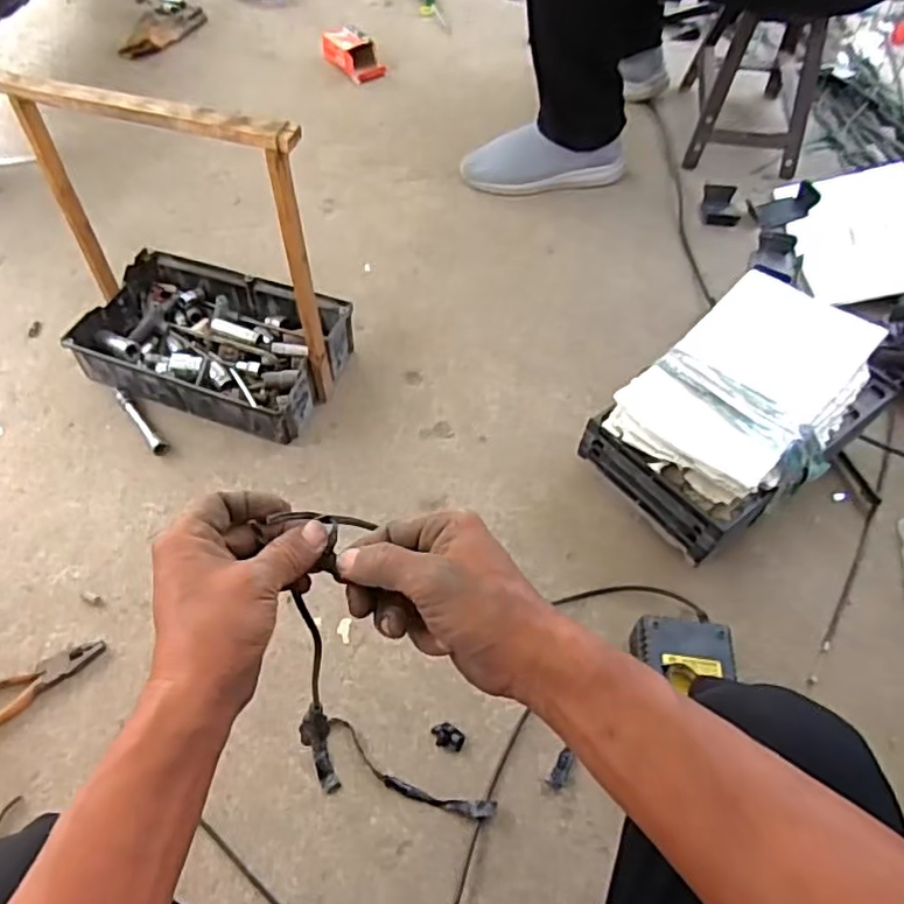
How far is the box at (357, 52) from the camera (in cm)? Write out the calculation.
Endpoints: (324, 32), (383, 77)
True span ≈ 14.9 cm
Span in the image = √((383 - 324)² + (77 - 32)²) = 74 px
Focal length ≈ 690 px
Depth = focal length · true span / span in the image = 690 · 14.9 / 74 = 138.9 cm
